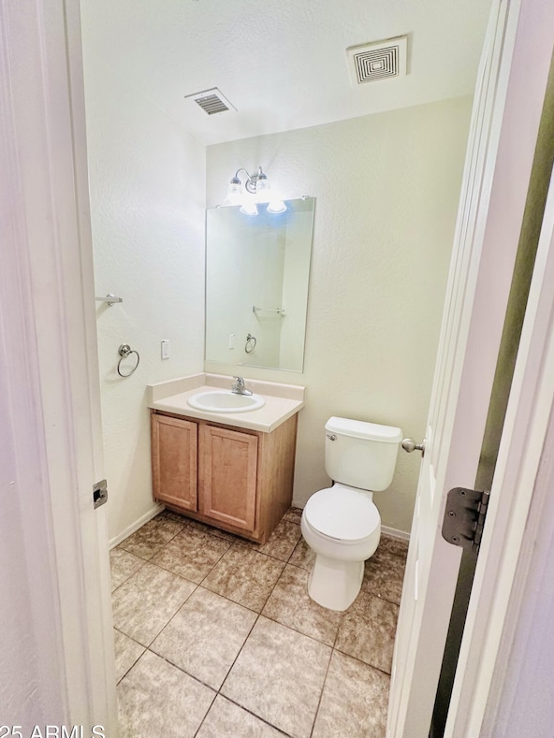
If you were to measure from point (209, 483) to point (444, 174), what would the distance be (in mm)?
2147

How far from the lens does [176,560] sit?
66.5 inches

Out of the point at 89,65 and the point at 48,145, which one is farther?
the point at 89,65

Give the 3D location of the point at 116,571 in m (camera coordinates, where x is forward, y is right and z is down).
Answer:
(1.60, -0.85, 1.07)

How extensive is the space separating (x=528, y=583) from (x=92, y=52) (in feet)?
7.22

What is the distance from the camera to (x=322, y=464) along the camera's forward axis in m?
2.10

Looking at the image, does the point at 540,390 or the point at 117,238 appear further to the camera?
the point at 117,238

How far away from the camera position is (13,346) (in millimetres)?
519

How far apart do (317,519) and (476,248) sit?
4.35 ft

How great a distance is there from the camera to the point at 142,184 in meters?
1.69

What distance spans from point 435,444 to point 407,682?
506 mm

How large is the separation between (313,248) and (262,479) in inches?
56.5

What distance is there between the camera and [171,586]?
1530mm

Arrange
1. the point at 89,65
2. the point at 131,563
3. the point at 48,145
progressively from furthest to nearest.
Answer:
the point at 131,563 > the point at 89,65 > the point at 48,145

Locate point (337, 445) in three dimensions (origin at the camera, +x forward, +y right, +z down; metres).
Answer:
(1.80, 0.35, 0.45)

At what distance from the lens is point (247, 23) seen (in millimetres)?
1206

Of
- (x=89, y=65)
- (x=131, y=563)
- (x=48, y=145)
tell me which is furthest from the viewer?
(x=131, y=563)

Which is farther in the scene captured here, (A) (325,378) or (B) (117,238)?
(A) (325,378)

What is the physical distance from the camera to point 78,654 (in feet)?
2.20

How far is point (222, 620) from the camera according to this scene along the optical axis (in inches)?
53.7

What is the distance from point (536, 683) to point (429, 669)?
0.30 metres

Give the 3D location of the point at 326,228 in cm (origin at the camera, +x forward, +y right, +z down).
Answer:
(191, 30, -86)

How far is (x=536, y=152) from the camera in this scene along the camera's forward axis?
1.53 feet
